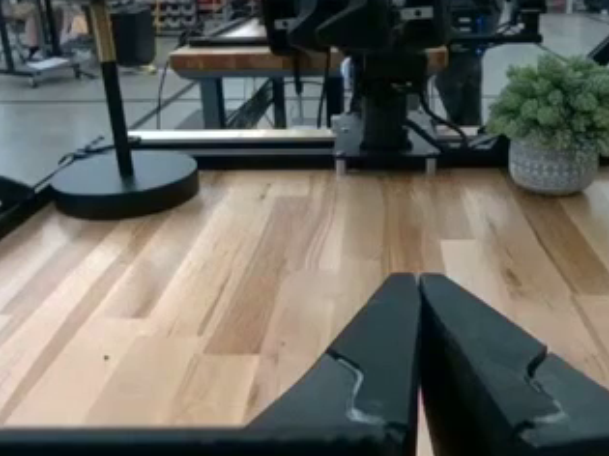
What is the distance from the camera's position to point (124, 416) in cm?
38.6

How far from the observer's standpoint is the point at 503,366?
0.228 feet

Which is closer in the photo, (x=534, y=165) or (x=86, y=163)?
(x=534, y=165)

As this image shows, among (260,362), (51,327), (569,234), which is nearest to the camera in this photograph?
(260,362)

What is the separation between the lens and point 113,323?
0.481 m

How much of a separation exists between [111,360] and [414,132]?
49.2 cm

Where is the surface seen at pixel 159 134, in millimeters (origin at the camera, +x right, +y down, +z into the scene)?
(-198, -131, 889)

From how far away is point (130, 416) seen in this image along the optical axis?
1.265ft

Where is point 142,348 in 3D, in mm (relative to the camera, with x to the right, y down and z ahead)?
(-110, 82, 447)

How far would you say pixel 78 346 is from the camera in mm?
456

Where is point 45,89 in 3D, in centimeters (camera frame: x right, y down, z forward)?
(-209.7, -113.6, 529.0)

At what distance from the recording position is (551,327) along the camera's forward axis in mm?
431

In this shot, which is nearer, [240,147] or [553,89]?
[553,89]

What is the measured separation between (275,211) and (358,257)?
0.466ft

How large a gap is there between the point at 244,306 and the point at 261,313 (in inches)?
0.79

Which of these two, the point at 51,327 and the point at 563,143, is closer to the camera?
the point at 51,327

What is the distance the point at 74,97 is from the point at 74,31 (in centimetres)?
114.0

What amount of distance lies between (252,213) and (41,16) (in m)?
5.677

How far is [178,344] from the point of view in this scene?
1.472ft

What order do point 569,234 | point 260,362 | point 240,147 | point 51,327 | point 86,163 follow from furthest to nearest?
1. point 240,147
2. point 86,163
3. point 569,234
4. point 51,327
5. point 260,362

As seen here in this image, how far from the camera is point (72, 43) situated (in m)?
5.847

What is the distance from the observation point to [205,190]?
72.8 cm

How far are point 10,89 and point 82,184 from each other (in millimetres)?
5225
